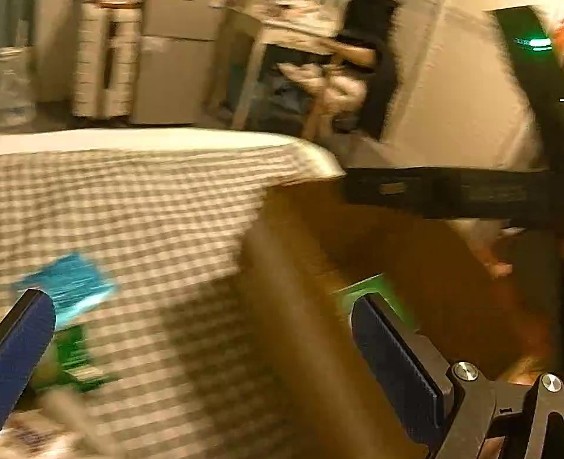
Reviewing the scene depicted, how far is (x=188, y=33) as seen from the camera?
1559mm

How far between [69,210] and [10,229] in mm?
81

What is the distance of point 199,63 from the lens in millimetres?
1723

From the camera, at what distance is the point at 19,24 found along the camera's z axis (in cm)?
132.2

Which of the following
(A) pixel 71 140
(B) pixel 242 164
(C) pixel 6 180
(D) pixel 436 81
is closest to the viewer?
(C) pixel 6 180

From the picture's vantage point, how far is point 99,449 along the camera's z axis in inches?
9.00

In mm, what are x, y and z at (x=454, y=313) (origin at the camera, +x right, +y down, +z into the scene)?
(207, 101, 384)

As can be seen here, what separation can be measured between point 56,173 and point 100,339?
0.259 metres

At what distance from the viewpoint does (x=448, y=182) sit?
5.34 inches

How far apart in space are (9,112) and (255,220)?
1.511 m

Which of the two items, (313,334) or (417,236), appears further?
(417,236)

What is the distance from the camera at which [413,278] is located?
43.8 centimetres

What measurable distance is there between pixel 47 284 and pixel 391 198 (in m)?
0.334

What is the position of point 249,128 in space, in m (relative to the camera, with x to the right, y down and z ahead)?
(-0.181, -0.592, 2.060)

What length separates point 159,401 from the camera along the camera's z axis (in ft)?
0.951

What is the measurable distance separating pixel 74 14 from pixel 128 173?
5.445 ft

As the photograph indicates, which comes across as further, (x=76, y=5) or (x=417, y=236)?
(x=76, y=5)

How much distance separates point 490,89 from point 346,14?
1.132m

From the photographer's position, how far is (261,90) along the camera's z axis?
1.813m

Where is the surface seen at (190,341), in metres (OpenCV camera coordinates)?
(-0.089, 0.116, 0.349)

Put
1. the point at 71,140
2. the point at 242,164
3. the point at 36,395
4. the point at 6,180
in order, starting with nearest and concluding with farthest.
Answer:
the point at 36,395
the point at 6,180
the point at 71,140
the point at 242,164

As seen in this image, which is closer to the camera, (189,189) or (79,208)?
(79,208)

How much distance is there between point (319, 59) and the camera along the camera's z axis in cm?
195.3
